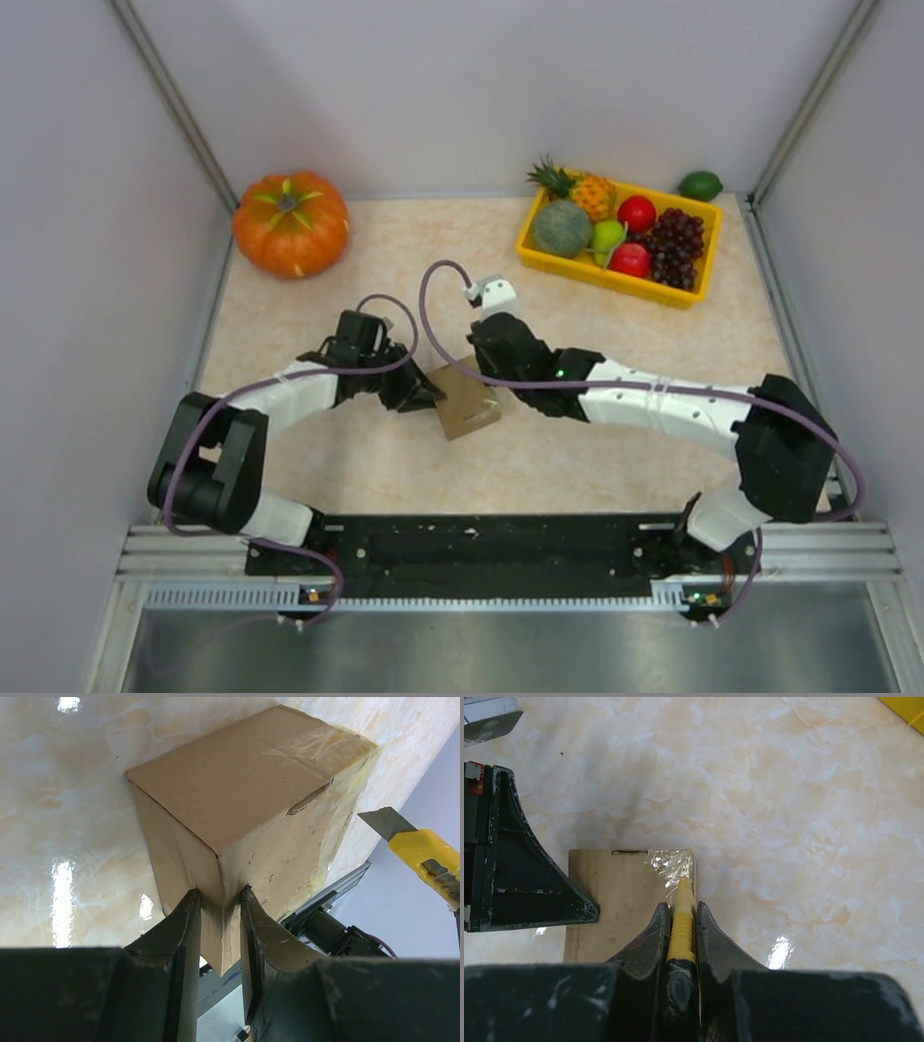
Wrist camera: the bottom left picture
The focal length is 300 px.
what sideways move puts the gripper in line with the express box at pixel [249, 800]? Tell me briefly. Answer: 1.1 cm to the right, more or less.
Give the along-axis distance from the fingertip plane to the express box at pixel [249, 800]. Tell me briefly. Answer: The express box at pixel [249, 800]: 1.0 cm.
